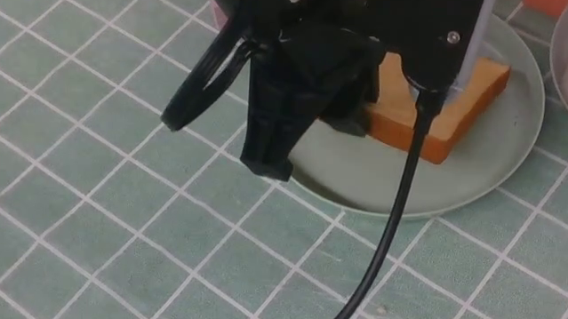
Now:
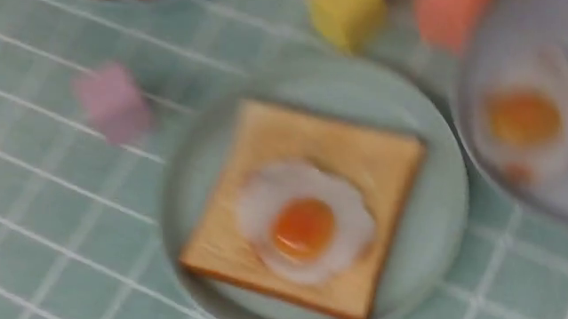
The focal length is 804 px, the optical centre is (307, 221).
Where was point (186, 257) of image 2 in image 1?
hidden
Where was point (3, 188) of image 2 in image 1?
[119, 57]
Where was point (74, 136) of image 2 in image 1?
[190, 25]
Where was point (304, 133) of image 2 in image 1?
hidden
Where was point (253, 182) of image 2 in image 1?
hidden
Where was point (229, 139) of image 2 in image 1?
hidden
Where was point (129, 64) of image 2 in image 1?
out of view
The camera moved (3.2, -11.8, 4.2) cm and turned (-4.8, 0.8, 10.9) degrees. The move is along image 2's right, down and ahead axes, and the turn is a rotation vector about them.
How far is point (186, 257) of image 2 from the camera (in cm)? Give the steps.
Match in image 1: hidden, so can't triangulate
Depth ≈ 47.2 cm
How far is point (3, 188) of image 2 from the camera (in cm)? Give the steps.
Match in image 1: (119, 57)
Lens distortion: small
Without the rotation = (119, 57) rotated by (4.8, -0.8, -10.9) degrees = (69, 26)
Shift in y = 26 - 188 = -162 px
Pixels from centre = 26 - 221 = -195 px
Depth = (focal length * move down - pixels from centre * move ahead) / shift = (804 * (-11.8) - (-195) * 4.2) / (-162) = (-9487.2 - (-819)) / (-162) = -8668.2 / (-162) = 53.5 cm
